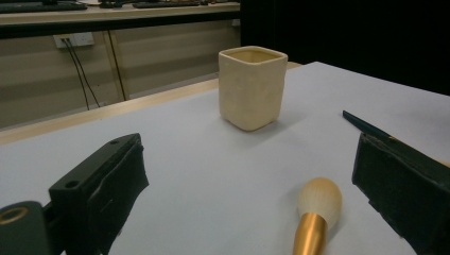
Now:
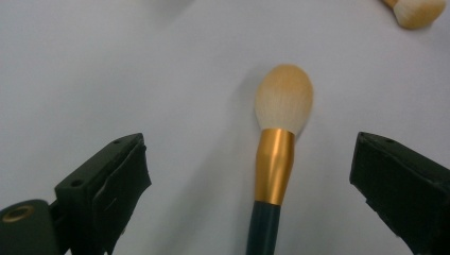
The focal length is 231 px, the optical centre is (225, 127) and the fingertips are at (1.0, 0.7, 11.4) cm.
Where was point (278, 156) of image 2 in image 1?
[313, 232]
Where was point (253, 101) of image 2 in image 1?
[297, 204]
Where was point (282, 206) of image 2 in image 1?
out of view
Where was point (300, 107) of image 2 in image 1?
[331, 202]
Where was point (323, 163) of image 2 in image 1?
out of view
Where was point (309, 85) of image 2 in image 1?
[338, 190]
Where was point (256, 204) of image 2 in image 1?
out of view
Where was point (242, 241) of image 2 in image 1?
out of view
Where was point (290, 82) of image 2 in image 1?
[323, 184]
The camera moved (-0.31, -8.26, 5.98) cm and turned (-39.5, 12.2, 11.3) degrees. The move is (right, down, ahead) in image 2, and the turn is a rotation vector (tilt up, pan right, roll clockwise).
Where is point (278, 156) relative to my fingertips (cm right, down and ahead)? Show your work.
Same point in image 1: (313, 232)
Lens distortion: small
Corrected for the turn = (313, 232) rotated by (39.5, -12.2, -11.3) degrees = (258, 51)
Shift in y = 51 - 156 = -105 px
Pixels from centre = 51 - 127 = -76 px
Depth = (focal length * move down - pixels from centre * move ahead) / shift = (231 * (-8.26) - (-76) * 5.98) / (-105) = (-1908.06 - (-454.48)) / (-105) = -1453.58 / (-105) = 13.8 cm
Right of the camera = (x - centre x) * depth / focal length = (278 - 225) * 13.8 / 231 = 3.2 cm
Down from the camera = (y - centre y) * depth / focal length = (156 - 127) * 13.8 / 231 = 1.7 cm
Offset = (right, down, depth) - fingertips = (3.2, 1.7, 13.8) - (1.0, 0.7, 11.4) = (2.2, 1.0, 2.4) cm
Between the fingers? no
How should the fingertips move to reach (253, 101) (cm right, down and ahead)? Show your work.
Same point in image 1: (297, 204)
Lens distortion: small
Corrected for the turn = (297, 204) rotated by (39.5, -12.2, -11.3) degrees = (243, 28)
Shift in y = 28 - 101 = -73 px
Pixels from centre = 28 - 127 = -99 px
Depth = (focal length * move down - pixels from centre * move ahead) / shift = (231 * (-8.26) - (-99) * 5.98) / (-73) = (-1908.06 - (-592.02)) / (-73) = -1316.04 / (-73) = 18.0 cm
Right of the camera = (x - centre x) * depth / focal length = (253 - 225) * 18.0 / 231 = 2.2 cm
Down from the camera = (y - centre y) * depth / focal length = (101 - 127) * 18.0 / 231 = -2.0 cm
Offset = (right, down, depth) - fingertips = (2.2, -2.0, 18.0) - (1.0, 0.7, 11.4) = (1.2, -2.7, 6.6) cm
Between the fingers? no
